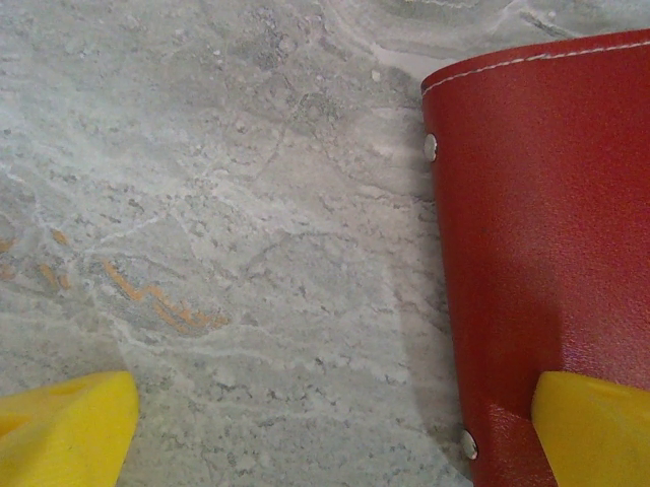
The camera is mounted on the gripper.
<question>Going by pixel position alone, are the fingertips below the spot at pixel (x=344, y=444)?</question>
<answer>no</answer>
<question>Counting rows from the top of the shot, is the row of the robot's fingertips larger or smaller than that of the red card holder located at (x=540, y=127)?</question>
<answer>larger</answer>
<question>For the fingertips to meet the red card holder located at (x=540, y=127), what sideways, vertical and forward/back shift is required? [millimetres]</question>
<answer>44 mm to the right, then 58 mm up, then 20 mm forward</answer>
